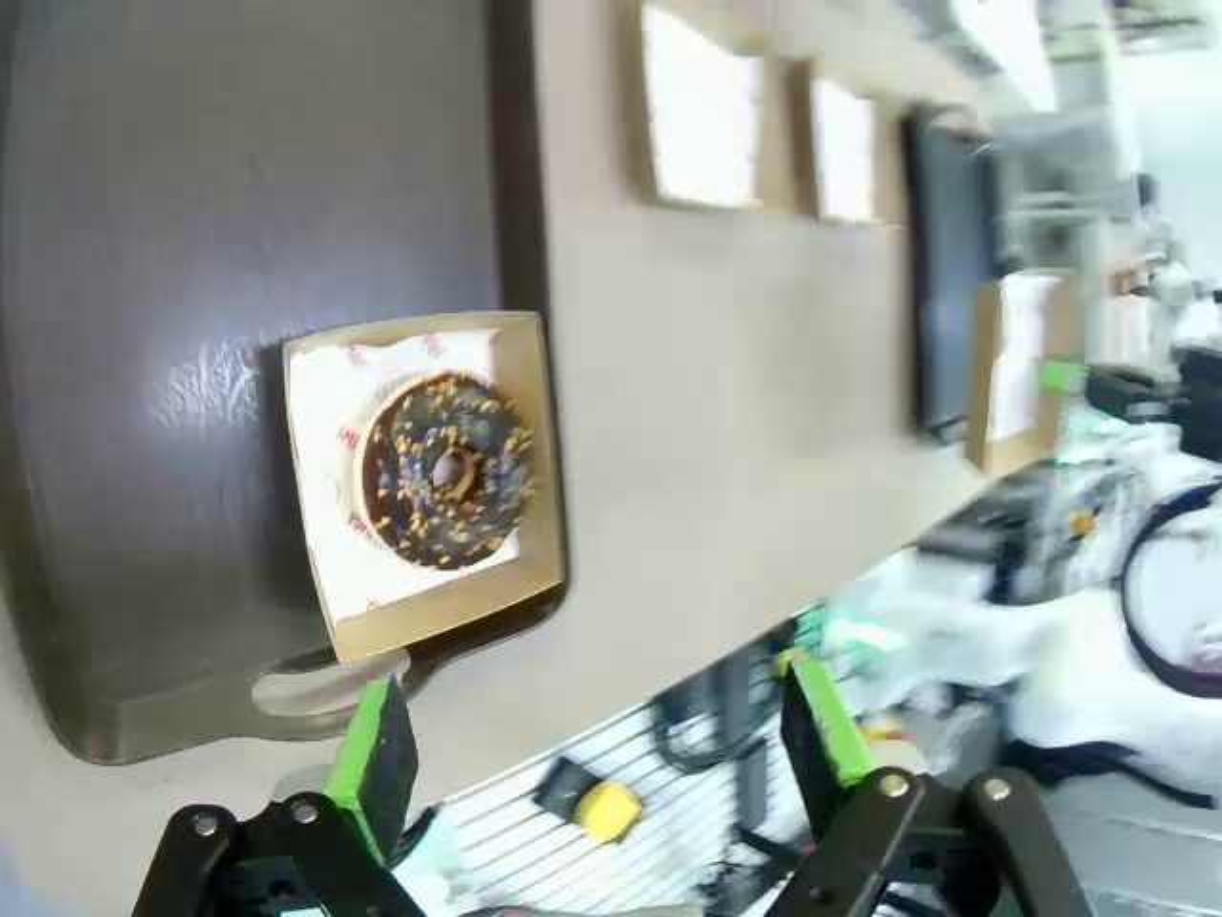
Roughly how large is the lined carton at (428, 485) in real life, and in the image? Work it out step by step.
Actual size: about 15.1 cm
Endpoints: (407, 320), (448, 631)
Size in pixels = sqrt((448 - 407)^2 + (631 - 320)^2) = 314 px
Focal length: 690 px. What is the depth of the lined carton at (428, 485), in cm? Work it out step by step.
Distance from the camera = focal length * actual size / size in pixels = 690 * 15.1 / 314 = 33.2 cm
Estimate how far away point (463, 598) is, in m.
0.342
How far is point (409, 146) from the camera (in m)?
0.313
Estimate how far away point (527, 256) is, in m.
0.349
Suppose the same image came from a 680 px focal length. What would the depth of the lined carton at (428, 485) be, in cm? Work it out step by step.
Distance from the camera = focal length * actual size / size in pixels = 680 * 15.1 / 314 = 32.7 cm
